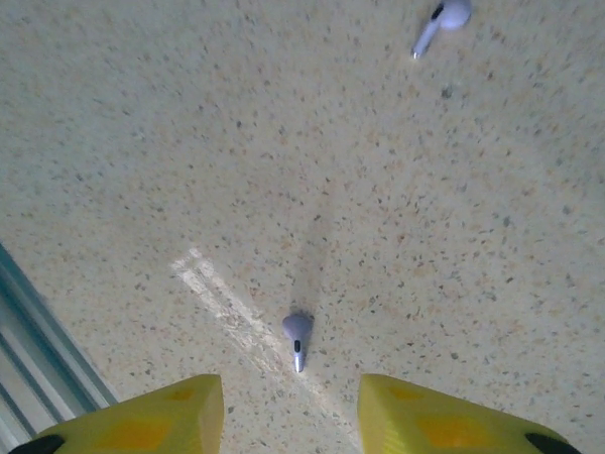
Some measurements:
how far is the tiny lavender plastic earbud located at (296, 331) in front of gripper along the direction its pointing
Around 10.8 centimeters forward.
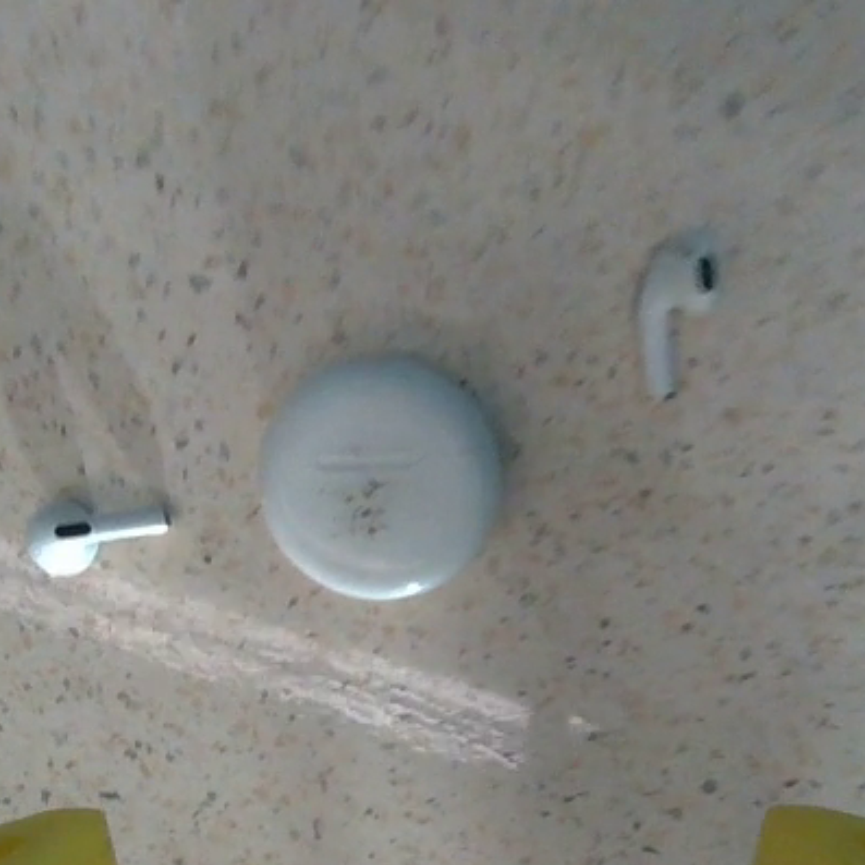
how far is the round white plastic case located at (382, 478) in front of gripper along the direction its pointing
Around 10.1 centimeters forward.
